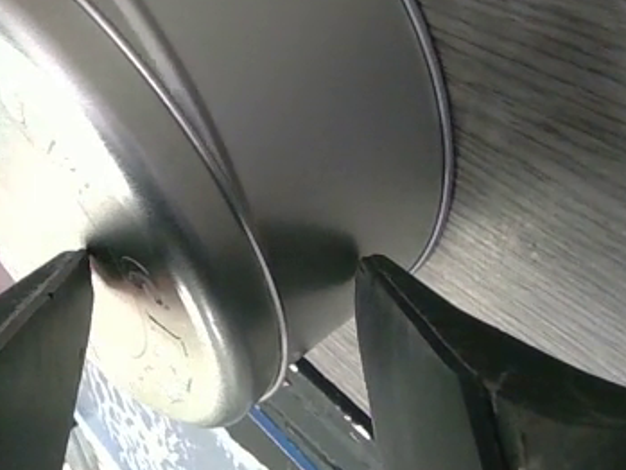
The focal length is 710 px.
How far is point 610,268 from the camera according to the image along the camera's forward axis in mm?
142

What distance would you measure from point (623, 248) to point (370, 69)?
0.188ft

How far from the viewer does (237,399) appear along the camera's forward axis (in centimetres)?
14.2

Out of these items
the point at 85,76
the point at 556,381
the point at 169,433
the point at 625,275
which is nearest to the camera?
the point at 556,381

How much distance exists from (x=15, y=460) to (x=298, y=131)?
2.74 inches

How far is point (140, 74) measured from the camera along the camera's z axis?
11.3cm

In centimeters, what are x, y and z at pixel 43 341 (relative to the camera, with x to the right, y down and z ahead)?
(-4.3, 1.7, 11.0)

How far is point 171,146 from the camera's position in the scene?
0.114 m

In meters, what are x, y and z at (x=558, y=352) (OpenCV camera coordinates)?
(0.054, 0.026, 0.164)

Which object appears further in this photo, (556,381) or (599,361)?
(599,361)

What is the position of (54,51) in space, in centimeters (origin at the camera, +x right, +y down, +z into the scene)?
(-4.2, -3.0, 11.0)

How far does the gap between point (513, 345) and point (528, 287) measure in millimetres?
66

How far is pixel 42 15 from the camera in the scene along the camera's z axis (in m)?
0.111

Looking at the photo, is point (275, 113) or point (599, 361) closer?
point (275, 113)

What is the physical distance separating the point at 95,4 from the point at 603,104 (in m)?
0.088

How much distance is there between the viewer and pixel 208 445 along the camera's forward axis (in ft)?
1.364

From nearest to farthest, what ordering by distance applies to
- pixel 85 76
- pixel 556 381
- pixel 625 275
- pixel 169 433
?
pixel 556 381, pixel 85 76, pixel 625 275, pixel 169 433

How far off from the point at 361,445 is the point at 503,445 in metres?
0.201

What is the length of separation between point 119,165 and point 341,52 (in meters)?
0.047

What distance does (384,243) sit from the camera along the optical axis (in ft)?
0.493

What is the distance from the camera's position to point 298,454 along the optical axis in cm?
31.5

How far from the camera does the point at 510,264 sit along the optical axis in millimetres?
161

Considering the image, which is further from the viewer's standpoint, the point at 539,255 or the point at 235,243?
the point at 539,255
